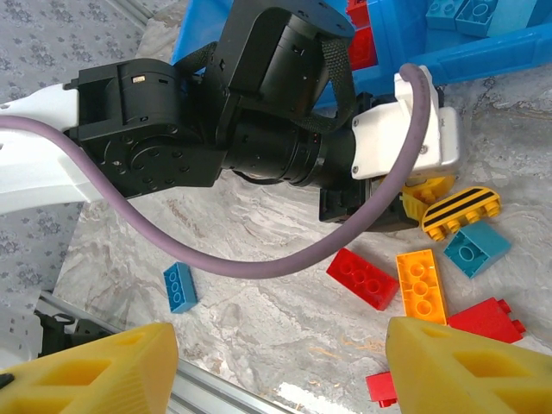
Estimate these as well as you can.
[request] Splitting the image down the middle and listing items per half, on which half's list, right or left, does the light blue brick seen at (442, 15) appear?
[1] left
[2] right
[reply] [2] right
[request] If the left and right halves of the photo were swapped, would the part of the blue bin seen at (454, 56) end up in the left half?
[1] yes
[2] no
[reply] [1] yes
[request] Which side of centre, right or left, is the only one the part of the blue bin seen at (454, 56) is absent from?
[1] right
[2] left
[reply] [2] left
